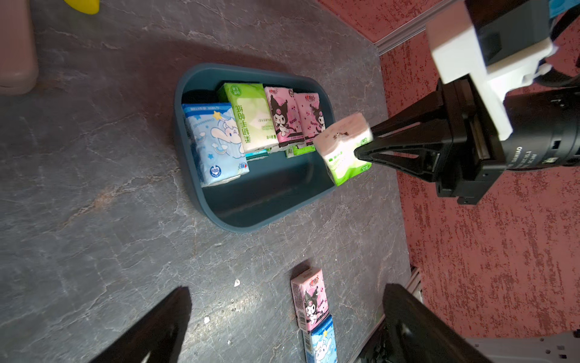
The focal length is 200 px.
Q1. Straight-line distance, gripper fingertips to the dark teal storage box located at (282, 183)? No need to be exact. Answer in a sentence.
A1. It's 241 millimeters.

Q2. Please give the three-axis offset from the jaws to the blue pocket tissue pack located at (212, 126). No need to be exact. Answer in a sentence.
A2. Move the gripper 73 millimeters left, 42 millimeters up and 138 millimeters forward.

Q3. Is the pink pack located at (309, 291) leftward or rightward of the gripper? Tell me briefly.
A3. Easy: right.

